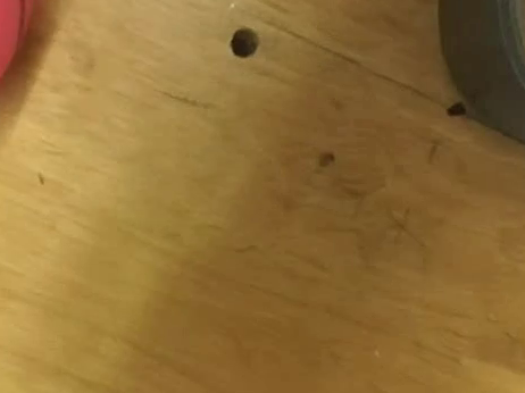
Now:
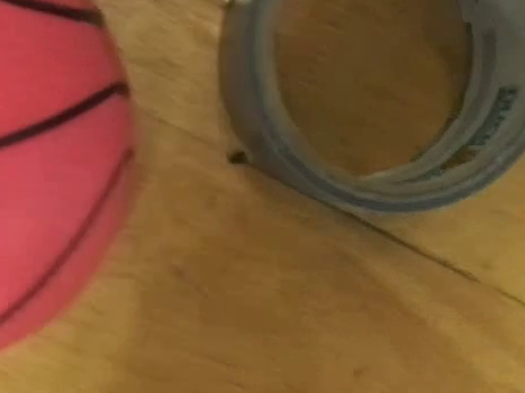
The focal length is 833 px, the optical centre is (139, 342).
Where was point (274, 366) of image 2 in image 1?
[491, 314]
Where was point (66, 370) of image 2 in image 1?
[290, 325]
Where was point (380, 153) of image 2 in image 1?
out of view
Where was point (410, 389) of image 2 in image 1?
out of view
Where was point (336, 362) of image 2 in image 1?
out of view
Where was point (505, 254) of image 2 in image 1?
out of view
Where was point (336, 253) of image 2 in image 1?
out of view
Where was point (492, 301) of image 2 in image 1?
out of view
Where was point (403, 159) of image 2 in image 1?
out of view
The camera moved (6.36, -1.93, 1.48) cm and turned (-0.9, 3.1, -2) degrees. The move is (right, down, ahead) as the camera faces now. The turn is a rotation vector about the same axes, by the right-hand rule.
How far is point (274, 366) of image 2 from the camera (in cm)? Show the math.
In image 1: (491, 314)
Lens distortion: small
With the camera's turn undone = (491, 314) rotated by (0.9, -3.1, 2) degrees = (440, 313)
Disparity in x = 440 - 274 = 166 px
Pixels from centre = 440 - 139 = 301 px
Depth = (focal length * move right - pixels from centre * move ahead) / disparity = (833 * 6.36 - 301 * 1.48) / 166 = (5297.88 - 445.48) / 166 = 4852.4 / 166 = 29.2 cm
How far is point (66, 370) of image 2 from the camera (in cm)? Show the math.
In image 1: (290, 325)
Lens distortion: small
With the camera's turn undone = (290, 325) rotated by (0.9, -3.1, 2) degrees = (245, 317)
Disparity in x = 245 - 66 = 179 px
Pixels from centre = 245 - 139 = 106 px
Depth = (focal length * move right - pixels from centre * move ahead) / disparity = (833 * 6.36 - 106 * 1.48) / 179 = (5297.88 - 156.88) / 179 = 5141 / 179 = 28.7 cm
